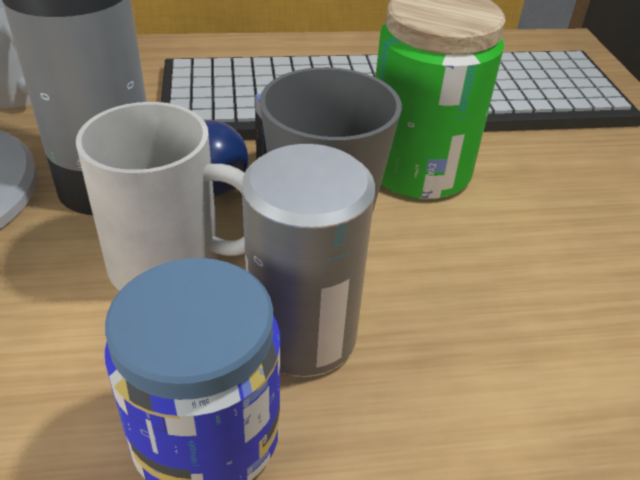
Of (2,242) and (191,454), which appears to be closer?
(191,454)

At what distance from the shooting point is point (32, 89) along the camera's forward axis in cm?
42.2

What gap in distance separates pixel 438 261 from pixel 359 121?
112mm

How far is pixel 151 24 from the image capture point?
0.908 metres

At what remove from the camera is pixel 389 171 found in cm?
50.0

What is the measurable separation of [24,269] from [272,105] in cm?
19.8

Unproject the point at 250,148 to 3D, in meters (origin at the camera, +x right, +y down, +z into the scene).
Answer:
(-0.059, -0.077, 0.554)

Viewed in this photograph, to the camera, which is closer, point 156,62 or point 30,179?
point 30,179

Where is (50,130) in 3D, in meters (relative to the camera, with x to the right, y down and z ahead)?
(-0.180, -0.073, 0.438)

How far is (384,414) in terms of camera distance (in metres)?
0.366

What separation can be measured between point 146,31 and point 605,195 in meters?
0.660

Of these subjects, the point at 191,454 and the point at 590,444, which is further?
the point at 590,444

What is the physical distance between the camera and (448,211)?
1.648 feet

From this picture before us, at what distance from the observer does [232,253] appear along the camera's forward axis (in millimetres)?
422

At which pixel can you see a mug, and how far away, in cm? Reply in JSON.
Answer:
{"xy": [153, 198], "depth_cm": 36.7}

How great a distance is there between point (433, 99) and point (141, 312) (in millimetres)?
258

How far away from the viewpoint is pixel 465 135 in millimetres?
473

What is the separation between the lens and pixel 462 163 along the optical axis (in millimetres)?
491
